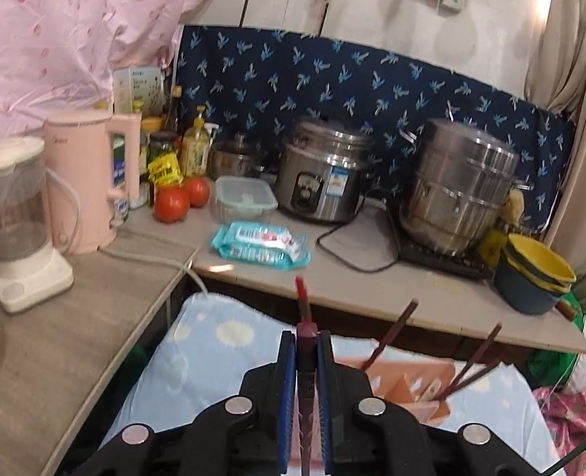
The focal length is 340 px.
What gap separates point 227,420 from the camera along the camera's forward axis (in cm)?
6.8

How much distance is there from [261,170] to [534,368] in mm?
1096

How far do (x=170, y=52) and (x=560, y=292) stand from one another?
4.583ft

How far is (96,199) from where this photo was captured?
20.58 inches

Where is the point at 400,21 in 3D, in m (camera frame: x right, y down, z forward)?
(0.365, -0.764, 0.966)

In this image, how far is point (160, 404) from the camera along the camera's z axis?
36.8 cm

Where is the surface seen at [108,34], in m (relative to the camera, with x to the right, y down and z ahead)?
(-0.483, -0.532, 0.666)

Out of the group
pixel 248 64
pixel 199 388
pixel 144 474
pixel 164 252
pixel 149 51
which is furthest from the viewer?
pixel 248 64

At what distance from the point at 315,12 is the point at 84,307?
3.682ft

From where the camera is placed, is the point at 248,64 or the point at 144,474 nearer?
the point at 144,474

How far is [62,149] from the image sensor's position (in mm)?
443

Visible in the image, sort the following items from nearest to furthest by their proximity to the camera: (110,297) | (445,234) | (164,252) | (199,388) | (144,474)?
(144,474)
(199,388)
(110,297)
(164,252)
(445,234)

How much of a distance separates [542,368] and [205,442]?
3.756 ft

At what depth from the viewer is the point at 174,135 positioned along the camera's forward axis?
910 mm

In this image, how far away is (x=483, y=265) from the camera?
2.685 ft

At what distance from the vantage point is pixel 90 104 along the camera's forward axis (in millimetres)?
715

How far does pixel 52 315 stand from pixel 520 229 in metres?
1.175

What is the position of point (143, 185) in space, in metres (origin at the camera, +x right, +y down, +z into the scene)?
(-0.374, -0.132, 0.780)

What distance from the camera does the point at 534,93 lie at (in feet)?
3.127

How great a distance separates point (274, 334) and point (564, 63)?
130.7cm

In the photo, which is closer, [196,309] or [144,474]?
[144,474]

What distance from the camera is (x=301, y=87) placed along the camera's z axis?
1025 mm

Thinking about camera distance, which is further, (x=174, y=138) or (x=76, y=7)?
(x=174, y=138)
